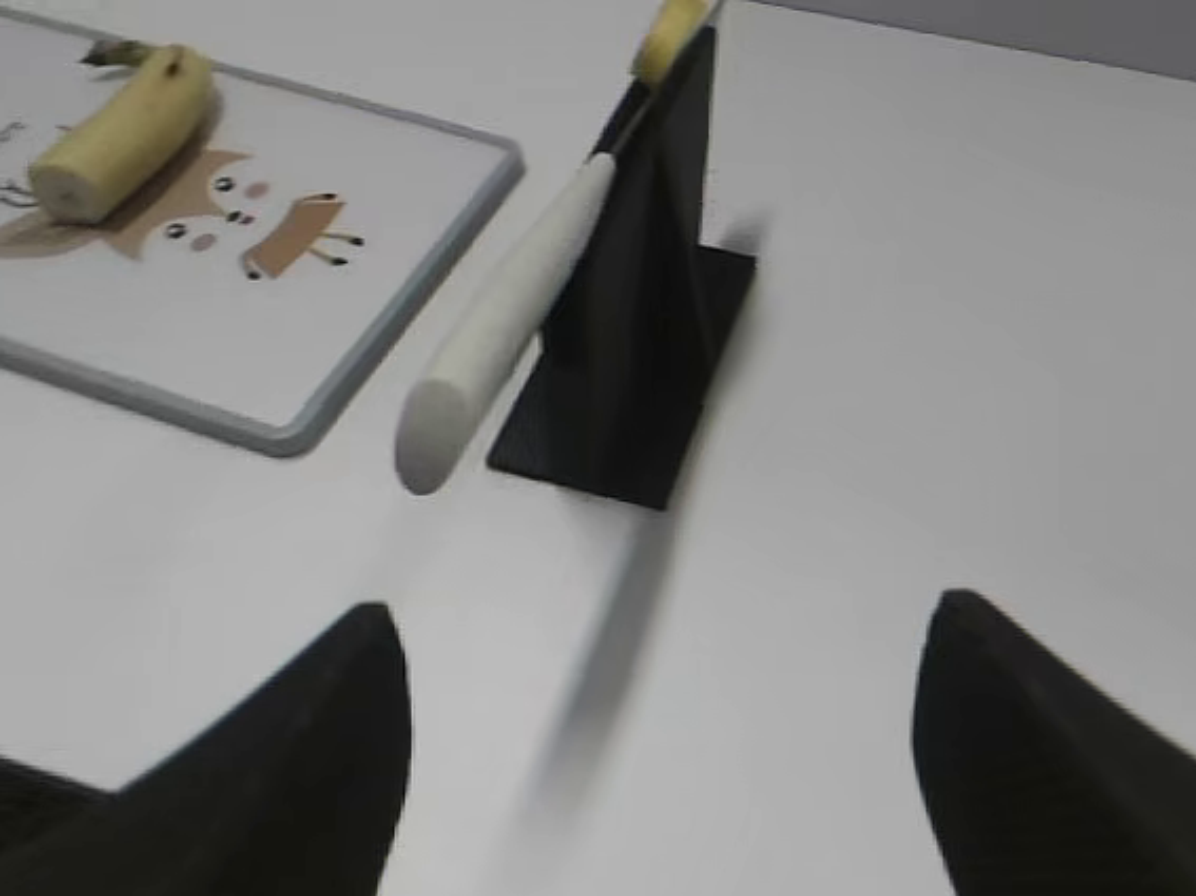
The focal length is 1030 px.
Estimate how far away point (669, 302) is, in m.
0.445
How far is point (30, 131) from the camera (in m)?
0.547
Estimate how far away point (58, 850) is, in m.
0.073
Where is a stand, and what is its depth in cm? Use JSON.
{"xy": [635, 317], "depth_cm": 41.5}
